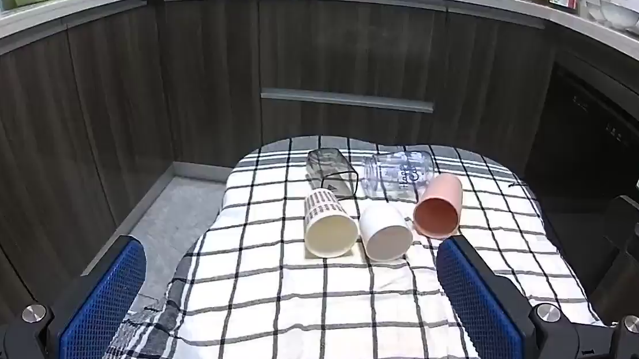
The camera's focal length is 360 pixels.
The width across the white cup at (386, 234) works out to 6.2 centimeters.
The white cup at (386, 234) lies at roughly 44.9 centimeters from the camera.
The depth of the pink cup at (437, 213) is 51.4 centimeters.
